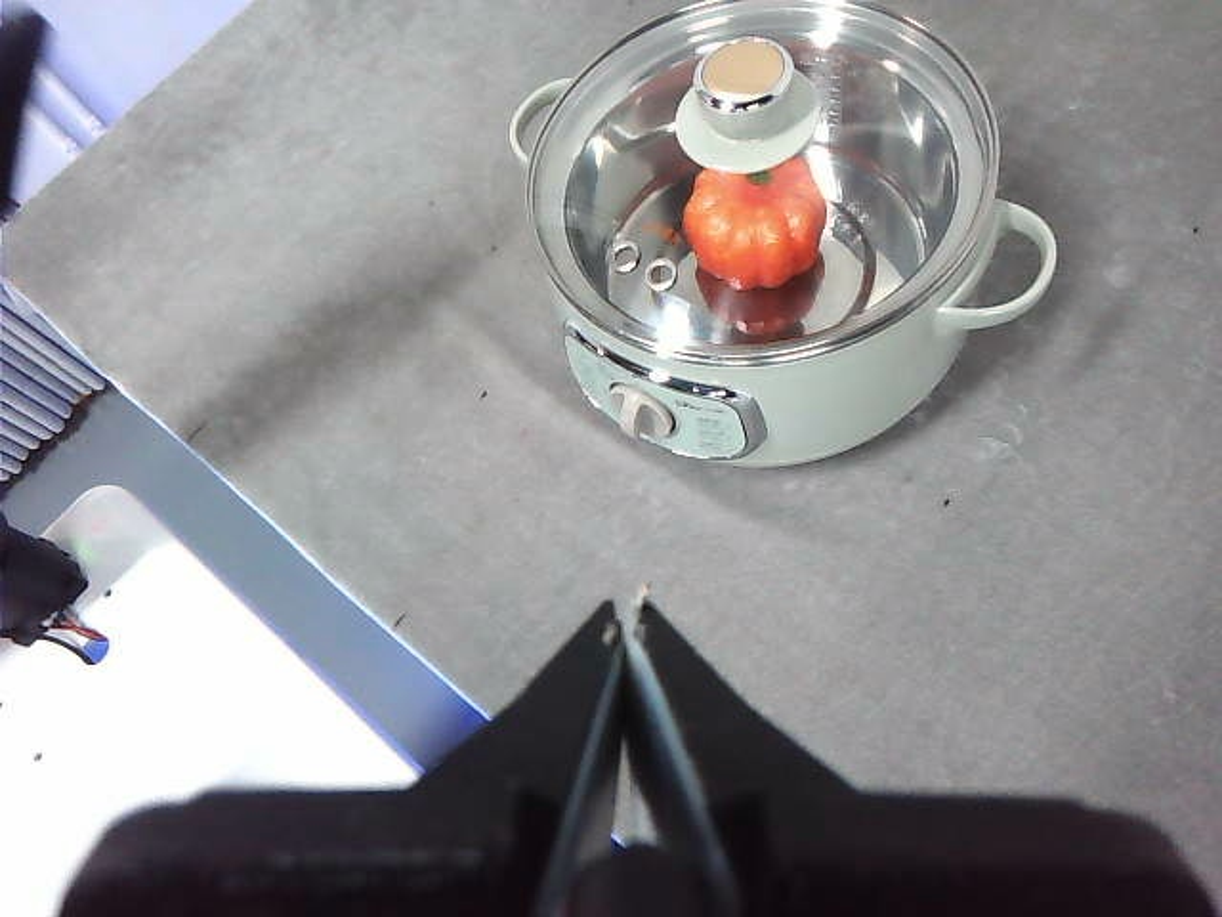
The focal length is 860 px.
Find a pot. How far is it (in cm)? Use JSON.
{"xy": [841, 409], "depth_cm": 44.3}
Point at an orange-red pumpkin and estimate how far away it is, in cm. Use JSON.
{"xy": [755, 224], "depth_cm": 46.6}
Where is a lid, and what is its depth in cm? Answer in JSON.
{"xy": [749, 98], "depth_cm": 39.1}
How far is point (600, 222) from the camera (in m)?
0.52
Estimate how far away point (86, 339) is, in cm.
66.4
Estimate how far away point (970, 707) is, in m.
0.44
